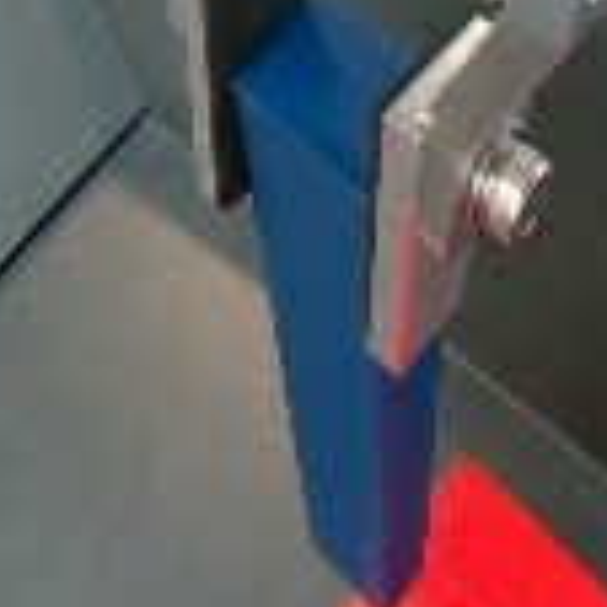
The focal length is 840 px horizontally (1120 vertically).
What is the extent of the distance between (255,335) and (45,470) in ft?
0.392

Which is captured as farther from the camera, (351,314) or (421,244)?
(351,314)

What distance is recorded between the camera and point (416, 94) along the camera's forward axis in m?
0.111

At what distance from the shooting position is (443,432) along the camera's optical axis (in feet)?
1.300

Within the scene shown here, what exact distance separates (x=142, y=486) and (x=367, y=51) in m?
0.302

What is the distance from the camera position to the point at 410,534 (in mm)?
215

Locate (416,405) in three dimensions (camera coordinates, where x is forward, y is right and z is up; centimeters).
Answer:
(17.4, 2.3, -1.6)

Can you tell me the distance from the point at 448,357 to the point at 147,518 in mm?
159

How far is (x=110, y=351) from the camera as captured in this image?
1.478ft

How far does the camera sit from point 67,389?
0.443m

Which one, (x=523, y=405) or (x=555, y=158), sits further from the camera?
(x=523, y=405)

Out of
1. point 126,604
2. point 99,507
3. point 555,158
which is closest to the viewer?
point 555,158

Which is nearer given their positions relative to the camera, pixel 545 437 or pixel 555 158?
pixel 555 158

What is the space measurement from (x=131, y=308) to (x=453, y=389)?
179 millimetres

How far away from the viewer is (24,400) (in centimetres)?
44.4

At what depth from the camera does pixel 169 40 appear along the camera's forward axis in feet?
1.590

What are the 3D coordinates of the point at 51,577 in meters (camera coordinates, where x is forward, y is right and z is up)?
(0.392, -0.121, -0.099)

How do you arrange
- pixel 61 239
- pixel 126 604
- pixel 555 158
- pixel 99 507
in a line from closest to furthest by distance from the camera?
pixel 555 158
pixel 126 604
pixel 99 507
pixel 61 239

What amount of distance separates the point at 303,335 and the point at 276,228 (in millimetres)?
22

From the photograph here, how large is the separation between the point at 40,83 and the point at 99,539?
0.222 m

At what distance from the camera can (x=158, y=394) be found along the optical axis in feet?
1.418

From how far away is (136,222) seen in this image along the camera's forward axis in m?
0.492

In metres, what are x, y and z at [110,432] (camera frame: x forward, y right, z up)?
(0.426, -0.099, -0.050)
